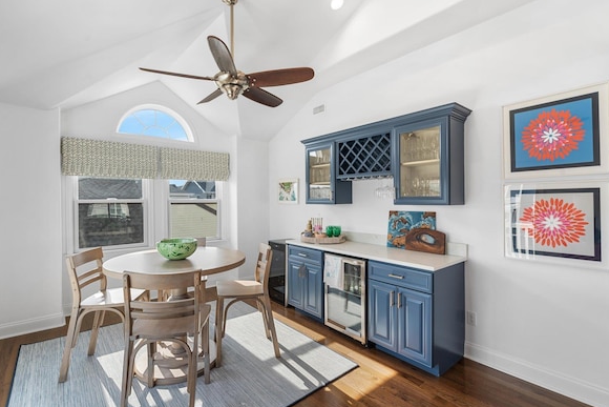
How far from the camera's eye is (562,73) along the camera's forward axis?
7.40 ft

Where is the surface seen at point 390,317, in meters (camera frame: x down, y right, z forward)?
(0.99, 0.75, 2.71)

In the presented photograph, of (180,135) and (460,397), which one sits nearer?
(460,397)

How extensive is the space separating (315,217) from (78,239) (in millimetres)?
3082

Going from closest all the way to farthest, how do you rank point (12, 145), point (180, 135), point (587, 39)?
point (587, 39)
point (12, 145)
point (180, 135)

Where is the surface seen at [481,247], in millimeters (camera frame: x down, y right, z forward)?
(382, 1532, 2700)

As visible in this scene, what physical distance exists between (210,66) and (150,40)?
82 centimetres

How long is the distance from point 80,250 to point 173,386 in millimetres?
2523

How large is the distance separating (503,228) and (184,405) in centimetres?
277

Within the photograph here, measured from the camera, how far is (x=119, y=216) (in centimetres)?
411

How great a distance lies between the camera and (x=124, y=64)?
2.86 meters

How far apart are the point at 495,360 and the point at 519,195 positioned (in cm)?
138

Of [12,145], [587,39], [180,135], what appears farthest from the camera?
[180,135]

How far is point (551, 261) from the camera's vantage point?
232 cm

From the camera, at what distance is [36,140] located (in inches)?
127

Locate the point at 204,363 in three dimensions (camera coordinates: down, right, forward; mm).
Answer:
(1247, -787, 2377)

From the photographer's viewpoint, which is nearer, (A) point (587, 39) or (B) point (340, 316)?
(A) point (587, 39)

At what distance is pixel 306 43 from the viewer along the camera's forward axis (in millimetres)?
3320

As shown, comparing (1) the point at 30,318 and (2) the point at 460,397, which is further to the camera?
(1) the point at 30,318

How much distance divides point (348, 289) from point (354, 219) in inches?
37.5

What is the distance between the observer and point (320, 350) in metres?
2.86

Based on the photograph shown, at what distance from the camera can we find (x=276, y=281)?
13.8 feet

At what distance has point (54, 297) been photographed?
3.36m
